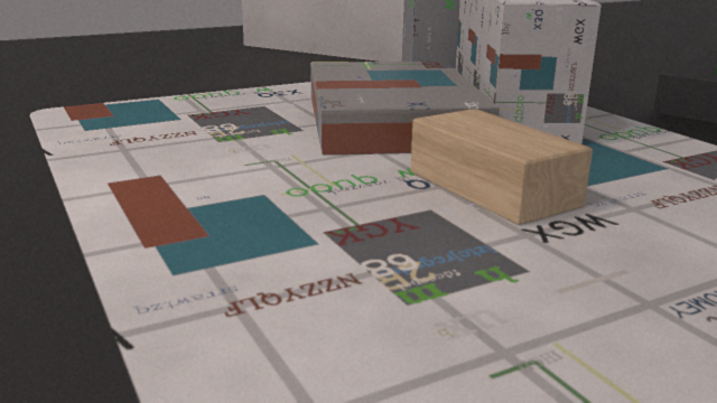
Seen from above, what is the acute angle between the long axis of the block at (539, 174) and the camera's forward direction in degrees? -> ~32°
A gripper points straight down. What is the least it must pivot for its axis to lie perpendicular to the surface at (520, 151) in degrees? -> ~0°
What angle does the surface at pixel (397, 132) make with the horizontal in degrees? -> ~90°
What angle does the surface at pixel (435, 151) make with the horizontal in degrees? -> ~90°
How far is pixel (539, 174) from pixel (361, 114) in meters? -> ~0.100 meters
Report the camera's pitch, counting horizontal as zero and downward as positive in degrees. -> ~22°
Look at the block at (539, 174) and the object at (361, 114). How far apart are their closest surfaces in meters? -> ~0.011 meters
